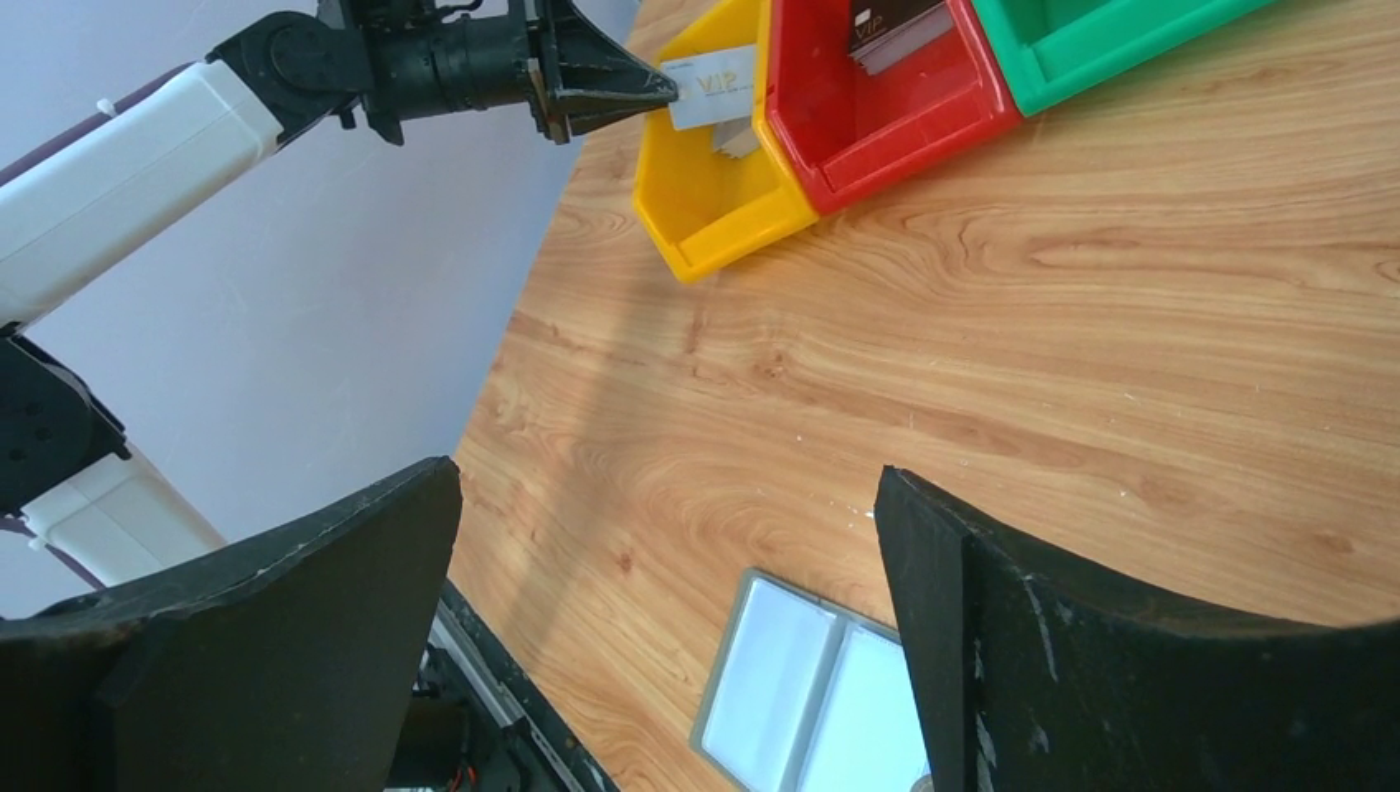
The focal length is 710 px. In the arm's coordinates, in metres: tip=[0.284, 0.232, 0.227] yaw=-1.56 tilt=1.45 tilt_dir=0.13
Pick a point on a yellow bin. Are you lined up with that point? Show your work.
Yellow bin: pixel (687, 202)
Going straight down, the gripper lands at: (1066, 623)
Gap right in the picture ≈ -0.168 m
Gap up in the picture ≈ 0.315 m
Picture right, in the arm's axes = (cos(yaw), sin(yaw)) = (cos(-1.56), sin(-1.56)) = (0.011, -1.000)
Picture up, in the arm's axes = (-sin(yaw), cos(yaw)) = (1.000, 0.011)
Move = gap right * picture right + gap up * picture up = -0.168 * (0.011, -1.000) + 0.315 * (1.000, 0.011) = (0.313, 0.171) m
New position = tip + move = (0.284, 0.232) + (0.313, 0.171) = (0.597, 0.403) m
Distance to move = sqrt(0.313^2 + 0.171^2) = 0.357 m
Lined up (within 0.02 m)? 0.357 >= 0.02, so no
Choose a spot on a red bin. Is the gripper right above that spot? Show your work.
Red bin: pixel (902, 127)
Going straight down, the gripper lands at: (1066, 623)
Gap right in the picture ≈ 0.000 m
Gap up in the picture ≈ 0.245 m
Picture right, in the arm's axes = (cos(yaw), sin(yaw)) = (cos(-1.56), sin(-1.56)) = (0.011, -1.000)
Picture up, in the arm's axes = (-sin(yaw), cos(yaw)) = (1.000, 0.011)
Move = gap right * picture right + gap up * picture up = 0.000 * (0.011, -1.000) + 0.245 * (1.000, 0.011) = (0.245, 0.003) m
New position = tip + move = (0.284, 0.232) + (0.245, 0.003) = (0.529, 0.235) m
Distance to move = sqrt(0.245^2 + 0.003^2) = 0.245 m
Lined up (within 0.02 m)? 0.245 >= 0.02, so no
